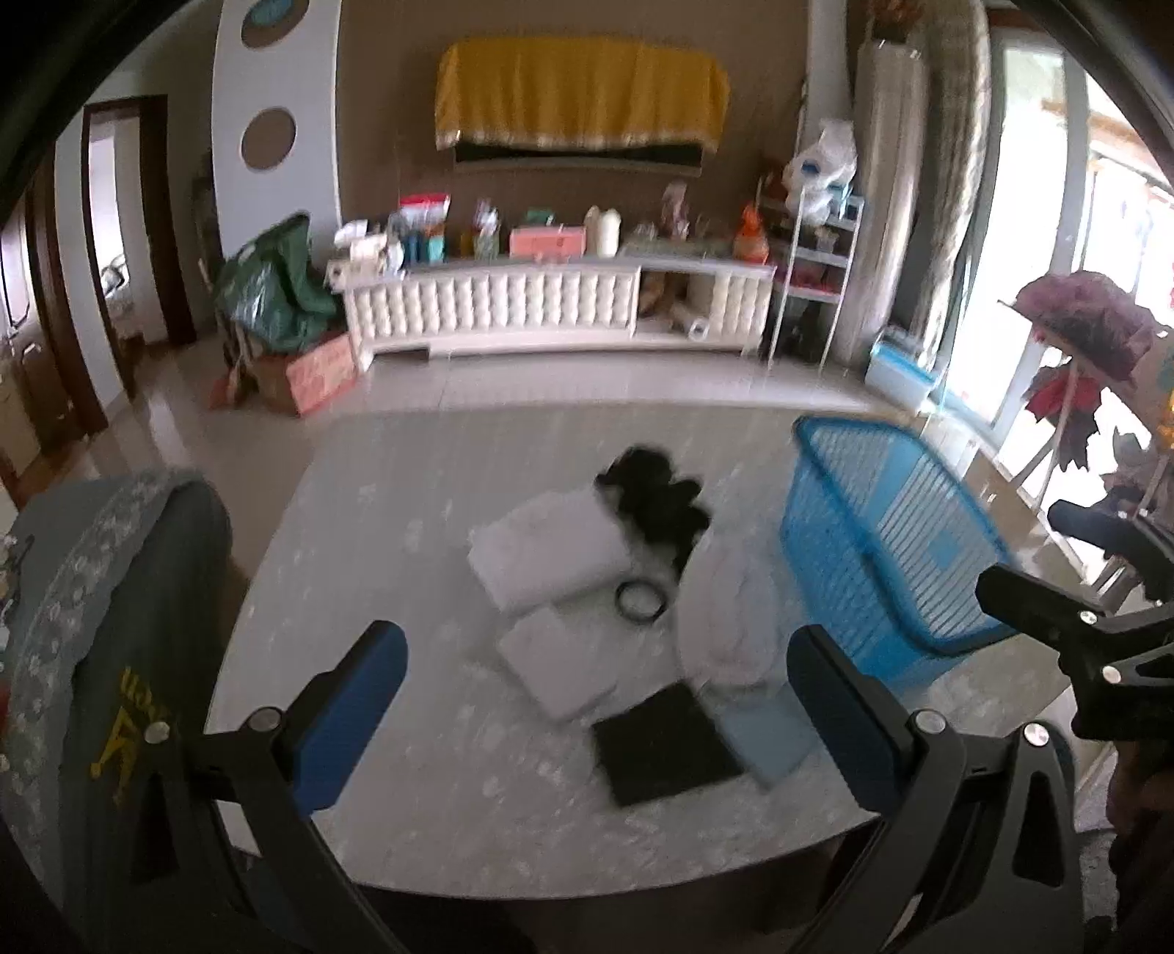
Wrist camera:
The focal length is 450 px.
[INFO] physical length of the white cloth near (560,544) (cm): 13
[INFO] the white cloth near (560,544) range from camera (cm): 38
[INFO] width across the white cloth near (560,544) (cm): 9
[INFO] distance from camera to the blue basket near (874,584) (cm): 25
